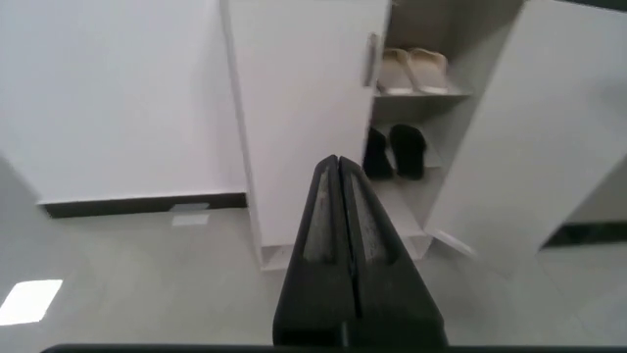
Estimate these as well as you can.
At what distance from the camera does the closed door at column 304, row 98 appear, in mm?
~641 millimetres
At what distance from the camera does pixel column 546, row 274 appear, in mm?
~1091 millimetres
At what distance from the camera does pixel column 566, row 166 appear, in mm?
~685 millimetres
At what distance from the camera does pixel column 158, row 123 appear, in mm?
~894 millimetres
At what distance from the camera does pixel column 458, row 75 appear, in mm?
~807 millimetres
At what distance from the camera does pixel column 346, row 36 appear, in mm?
~564 millimetres
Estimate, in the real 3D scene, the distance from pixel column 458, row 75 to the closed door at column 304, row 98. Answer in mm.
~436 millimetres
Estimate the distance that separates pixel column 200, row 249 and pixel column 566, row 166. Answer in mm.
~1023 millimetres
